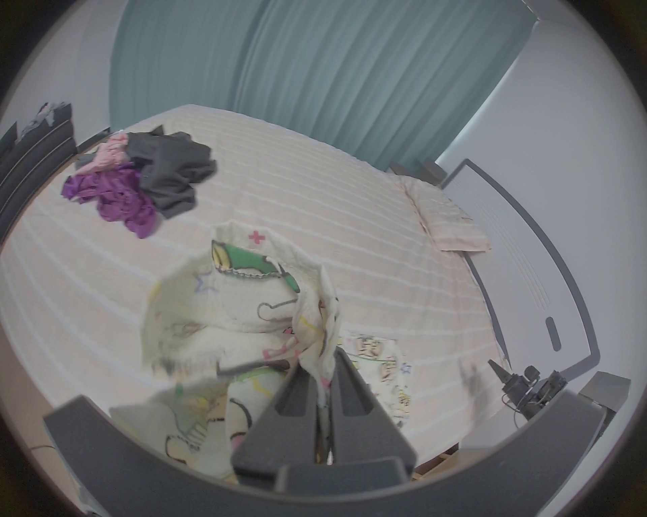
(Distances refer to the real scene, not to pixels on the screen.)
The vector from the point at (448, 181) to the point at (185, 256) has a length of 63.9 inches.
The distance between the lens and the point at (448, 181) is 43.9 inches.
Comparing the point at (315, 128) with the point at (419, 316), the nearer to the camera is the point at (419, 316).
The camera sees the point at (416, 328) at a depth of 16.0 inches.
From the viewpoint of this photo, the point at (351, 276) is 16.6 inches away.
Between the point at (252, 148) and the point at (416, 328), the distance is 33.6 inches.
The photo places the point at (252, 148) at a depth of 24.1 inches.
